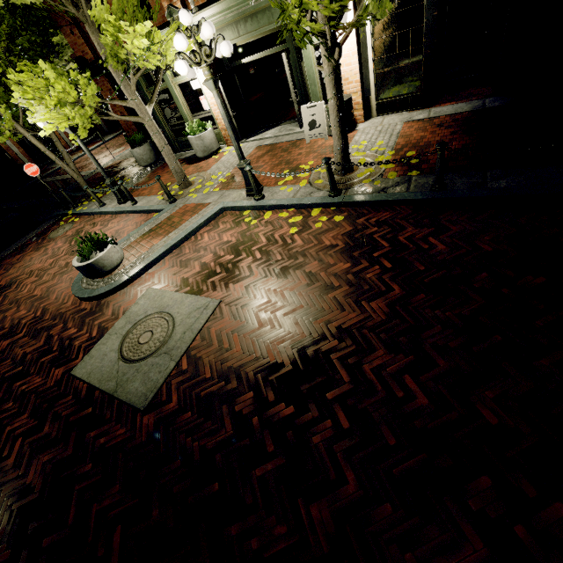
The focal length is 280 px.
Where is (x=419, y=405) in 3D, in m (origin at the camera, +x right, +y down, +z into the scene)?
(1.45, 1.31, 2.96)

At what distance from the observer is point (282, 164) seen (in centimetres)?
838

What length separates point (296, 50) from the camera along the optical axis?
896 cm

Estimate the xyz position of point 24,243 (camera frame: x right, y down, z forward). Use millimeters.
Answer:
(-10083, -1500, 11031)

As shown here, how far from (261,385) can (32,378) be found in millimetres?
4575

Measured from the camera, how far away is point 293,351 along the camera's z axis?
153 inches

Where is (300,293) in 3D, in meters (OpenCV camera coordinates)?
(0.31, 0.19, 4.62)

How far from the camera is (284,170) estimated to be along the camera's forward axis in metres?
8.05

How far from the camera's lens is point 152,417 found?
3822 millimetres

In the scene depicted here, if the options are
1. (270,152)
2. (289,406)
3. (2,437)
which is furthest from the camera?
(270,152)

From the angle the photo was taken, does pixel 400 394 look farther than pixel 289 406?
No

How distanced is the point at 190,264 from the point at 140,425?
3397 mm

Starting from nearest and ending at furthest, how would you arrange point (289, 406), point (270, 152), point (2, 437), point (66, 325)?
1. point (289, 406)
2. point (2, 437)
3. point (66, 325)
4. point (270, 152)

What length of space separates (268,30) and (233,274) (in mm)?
8515

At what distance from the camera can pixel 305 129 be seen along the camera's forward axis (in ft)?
28.7

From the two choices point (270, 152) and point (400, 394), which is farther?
point (270, 152)

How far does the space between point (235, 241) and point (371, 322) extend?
3.71 metres

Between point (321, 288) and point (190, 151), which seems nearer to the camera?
point (321, 288)

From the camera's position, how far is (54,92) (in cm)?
595

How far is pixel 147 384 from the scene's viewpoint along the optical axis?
13.9ft

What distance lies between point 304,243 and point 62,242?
910 cm

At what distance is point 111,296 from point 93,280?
964mm

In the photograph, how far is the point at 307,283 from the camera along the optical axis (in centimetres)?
473
